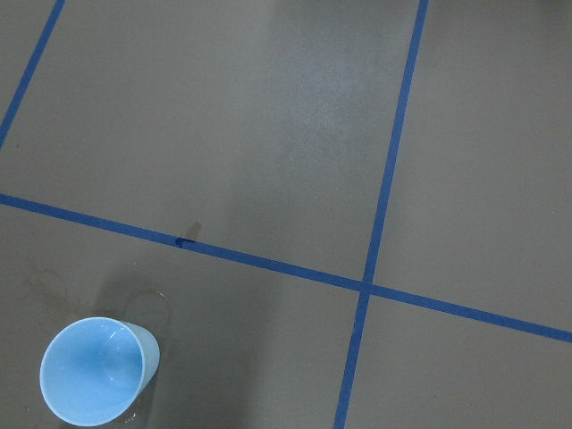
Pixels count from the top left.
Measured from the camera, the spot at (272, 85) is 44.9 centimeters away.
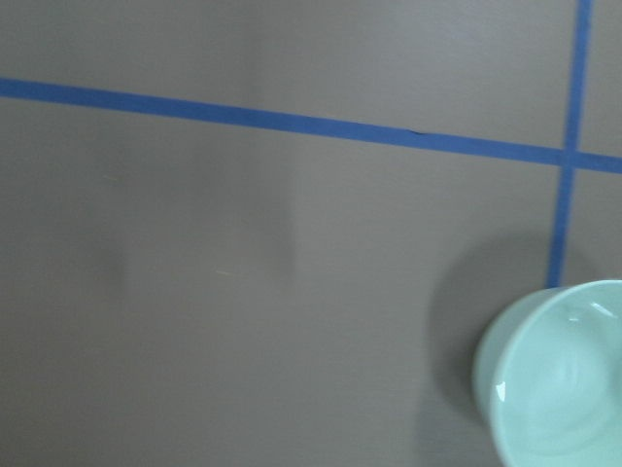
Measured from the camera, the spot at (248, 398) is 26.1 centimeters away.
